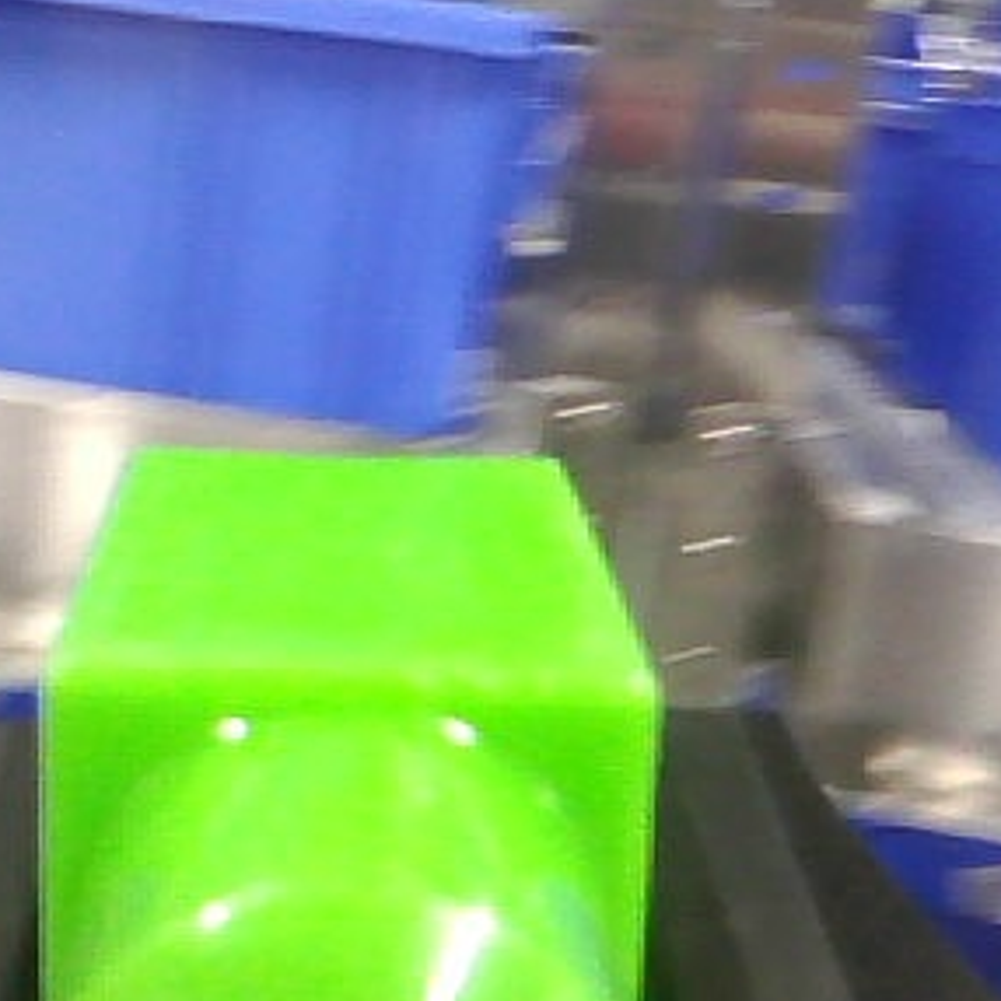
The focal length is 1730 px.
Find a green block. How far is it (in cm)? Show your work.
Position in the image: (348, 631)
Opposite edges: (43, 854), (652, 854)
Size in the image = 652 - 43 = 609 px
Actual size ≈ 3.2 cm
Distance = focal length × actual size / size in the image = 1730 × 3.2 / 609 = 9.1 cm
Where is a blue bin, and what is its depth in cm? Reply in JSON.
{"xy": [26, 155], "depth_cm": 61.0}
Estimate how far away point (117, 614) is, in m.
0.093
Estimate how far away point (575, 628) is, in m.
0.093
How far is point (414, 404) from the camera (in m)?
0.632
